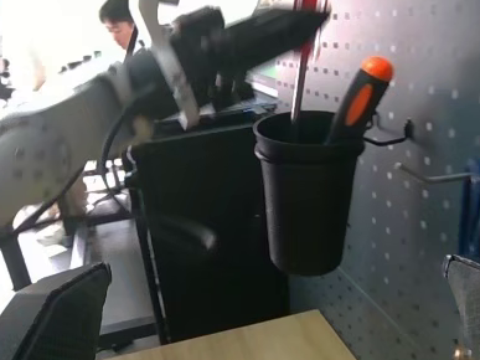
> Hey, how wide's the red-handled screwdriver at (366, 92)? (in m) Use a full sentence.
A grasp on the red-handled screwdriver at (366, 92) requires a jaw opening of about 0.023 m.
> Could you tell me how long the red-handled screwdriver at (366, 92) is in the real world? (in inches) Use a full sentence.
End to end, the red-handled screwdriver at (366, 92) spans about 2.3 in.
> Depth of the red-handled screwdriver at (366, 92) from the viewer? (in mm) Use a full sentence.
Measured from the camera, the red-handled screwdriver at (366, 92) is 322 mm away.
